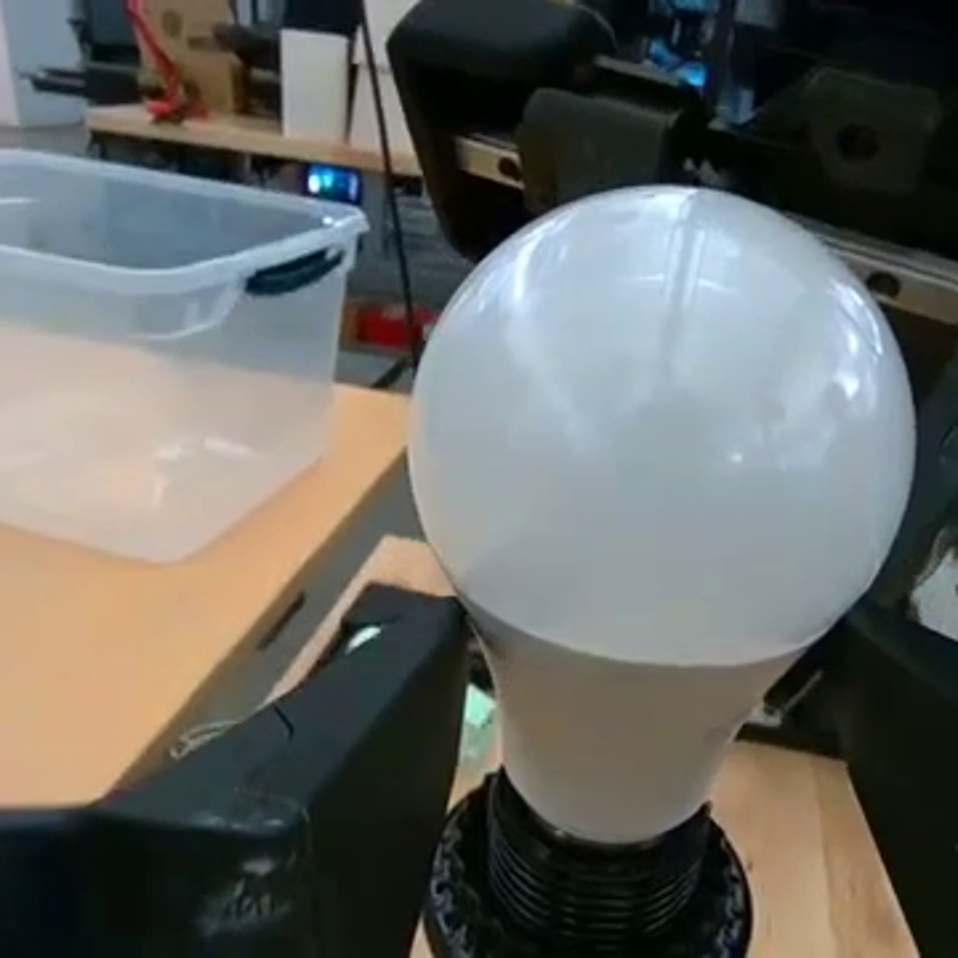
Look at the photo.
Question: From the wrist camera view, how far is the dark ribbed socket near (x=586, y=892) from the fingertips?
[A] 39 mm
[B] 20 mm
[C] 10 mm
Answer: [A] 39 mm

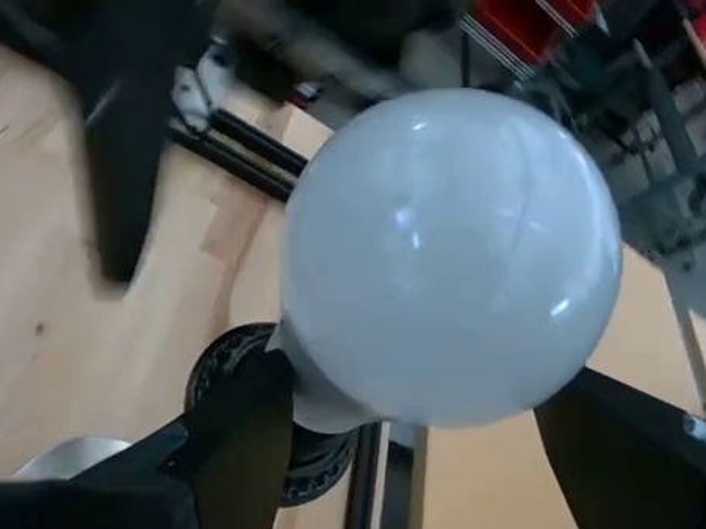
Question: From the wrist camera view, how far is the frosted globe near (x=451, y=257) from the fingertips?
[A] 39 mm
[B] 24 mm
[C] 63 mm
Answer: [A] 39 mm

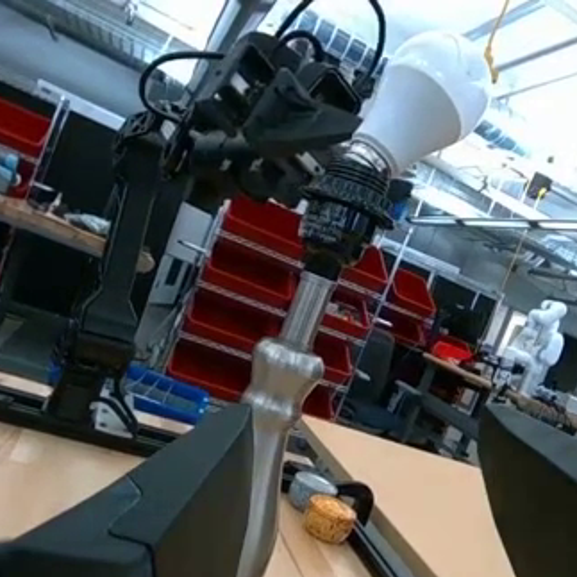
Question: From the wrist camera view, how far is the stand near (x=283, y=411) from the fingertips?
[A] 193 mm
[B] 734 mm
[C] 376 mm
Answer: [A] 193 mm

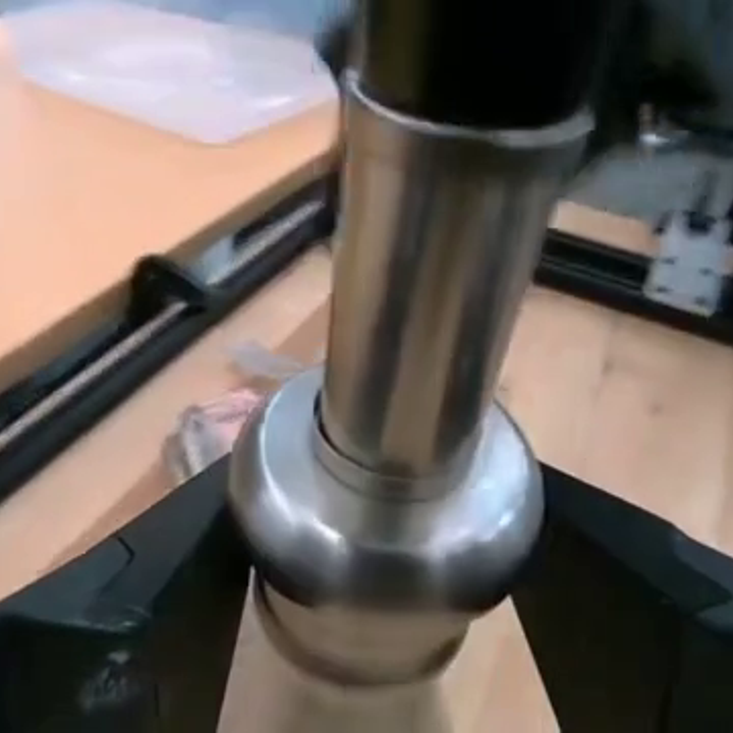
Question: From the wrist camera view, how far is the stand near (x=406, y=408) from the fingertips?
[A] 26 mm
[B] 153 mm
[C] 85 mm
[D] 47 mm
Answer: [D] 47 mm

